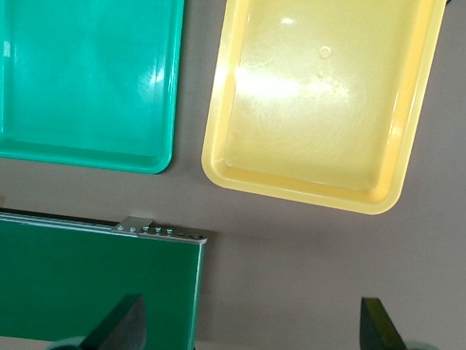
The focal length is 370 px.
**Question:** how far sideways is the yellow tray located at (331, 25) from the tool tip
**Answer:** 0.080m to the right

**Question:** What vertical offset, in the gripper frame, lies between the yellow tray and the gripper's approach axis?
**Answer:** 0.212m up

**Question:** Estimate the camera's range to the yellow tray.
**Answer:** 0.476m

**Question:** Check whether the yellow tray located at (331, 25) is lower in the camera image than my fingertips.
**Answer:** no

